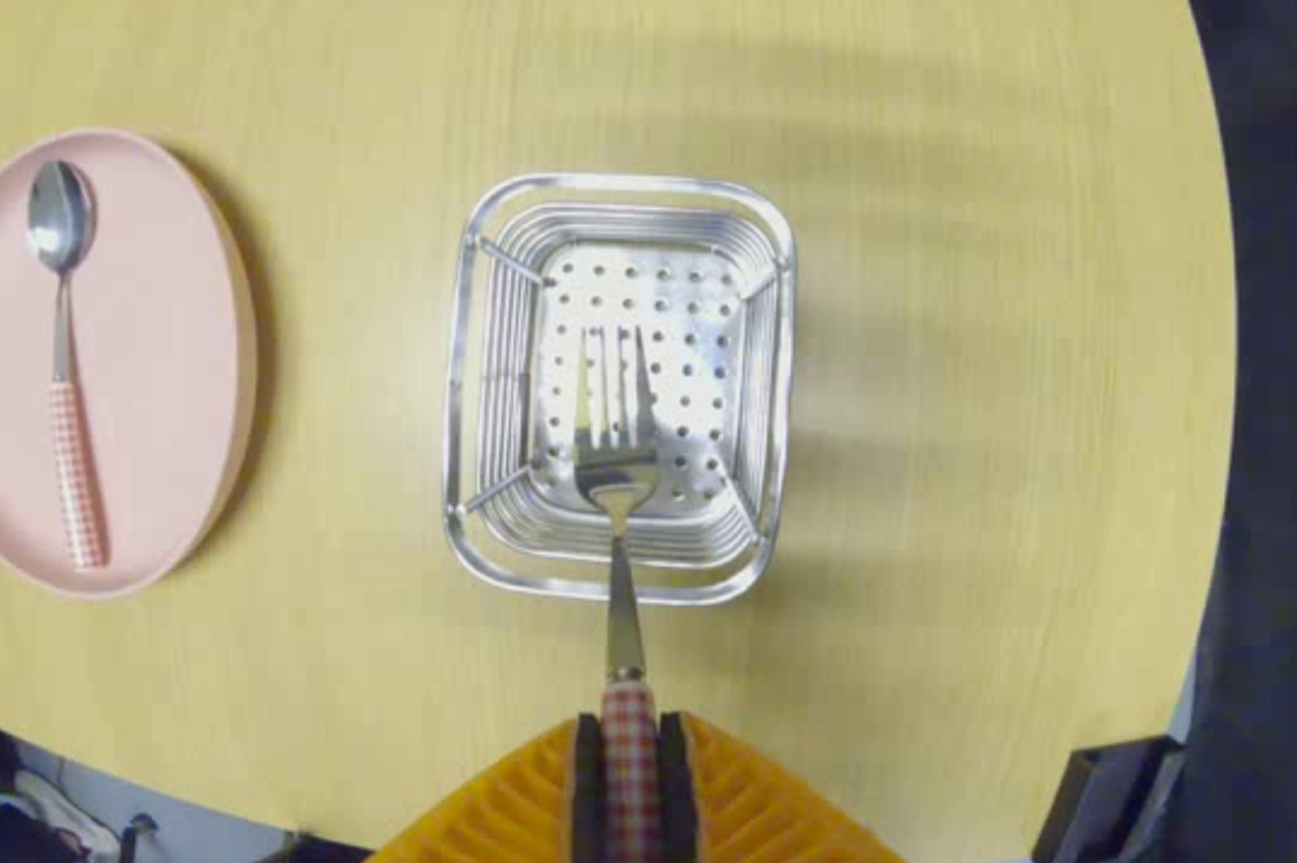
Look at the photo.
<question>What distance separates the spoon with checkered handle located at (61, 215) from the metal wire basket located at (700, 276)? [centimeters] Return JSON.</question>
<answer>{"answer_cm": 27.5}</answer>
